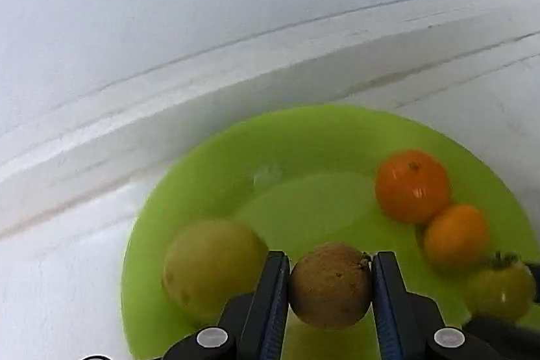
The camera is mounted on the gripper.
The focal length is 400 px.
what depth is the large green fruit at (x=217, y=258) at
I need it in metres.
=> around 0.156 metres
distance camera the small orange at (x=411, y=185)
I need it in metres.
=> around 0.203 metres
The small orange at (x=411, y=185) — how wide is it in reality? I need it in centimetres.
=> around 4.0 centimetres
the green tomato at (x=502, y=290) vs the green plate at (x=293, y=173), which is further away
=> the green plate
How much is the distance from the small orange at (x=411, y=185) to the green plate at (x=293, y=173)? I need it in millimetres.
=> around 74 millimetres
